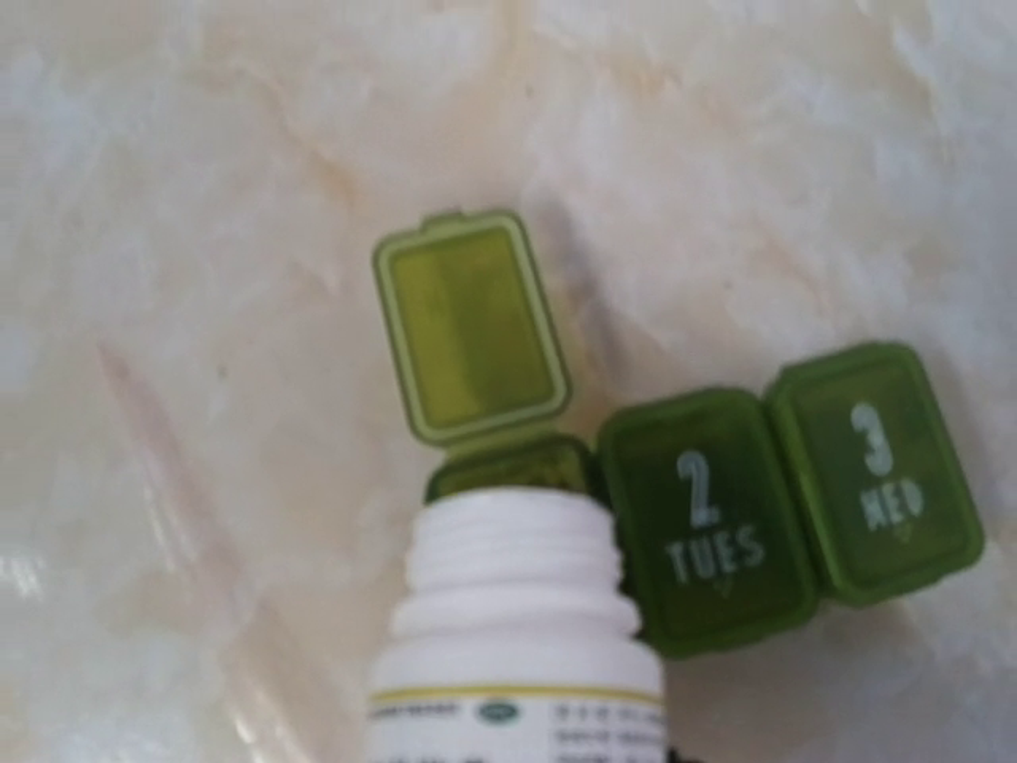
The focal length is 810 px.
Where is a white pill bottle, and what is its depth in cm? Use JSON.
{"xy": [514, 663], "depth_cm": 7.5}
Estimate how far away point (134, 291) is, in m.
0.171
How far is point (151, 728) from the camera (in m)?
0.144
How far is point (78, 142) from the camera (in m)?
0.184
